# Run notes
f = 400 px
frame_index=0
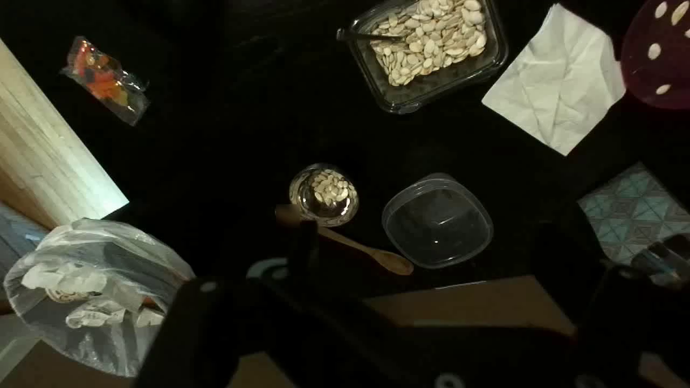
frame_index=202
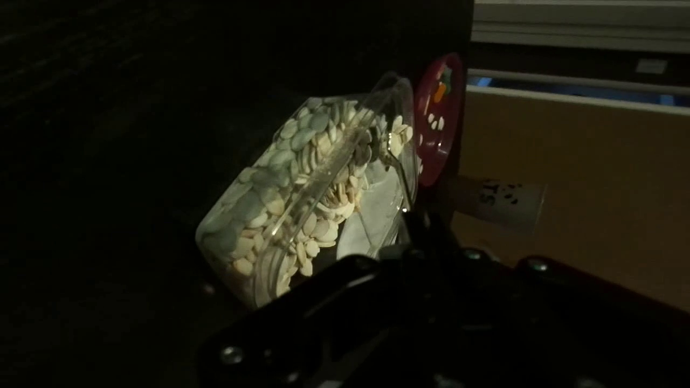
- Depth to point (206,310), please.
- 23.5 cm
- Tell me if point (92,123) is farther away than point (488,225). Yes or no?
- No
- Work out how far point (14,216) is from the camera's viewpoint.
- 13.6 cm
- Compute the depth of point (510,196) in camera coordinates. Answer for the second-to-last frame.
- 67.5 cm
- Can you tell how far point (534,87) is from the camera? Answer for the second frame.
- 227.4 cm
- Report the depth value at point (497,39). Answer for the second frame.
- 239.6 cm
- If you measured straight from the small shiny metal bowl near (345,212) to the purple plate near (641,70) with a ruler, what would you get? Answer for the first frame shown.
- 46.8 cm
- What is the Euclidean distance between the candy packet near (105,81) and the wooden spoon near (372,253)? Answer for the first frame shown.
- 55.8 cm
